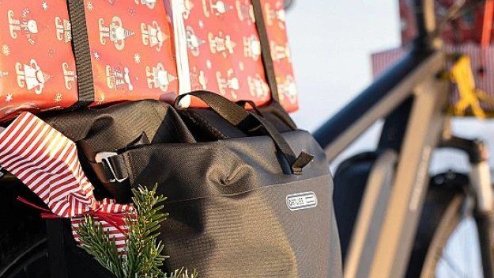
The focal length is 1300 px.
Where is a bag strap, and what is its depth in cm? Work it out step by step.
Location: (250, 125)
Edge pixels: (192, 92), (307, 163)
Span in pixels = √((307 - 192)² + (163 - 92)²) = 135 px
Actual span ≈ 17.4 cm
Distance = focal length × actual span / span in pixels = 1300 × 17.4 / 135 = 167.6 cm
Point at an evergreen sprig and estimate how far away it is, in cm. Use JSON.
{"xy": [142, 254], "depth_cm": 151.2}
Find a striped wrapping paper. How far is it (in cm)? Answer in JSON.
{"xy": [51, 172], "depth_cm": 150.4}
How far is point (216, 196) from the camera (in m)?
1.535
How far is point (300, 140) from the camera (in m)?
1.771
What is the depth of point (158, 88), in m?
1.630
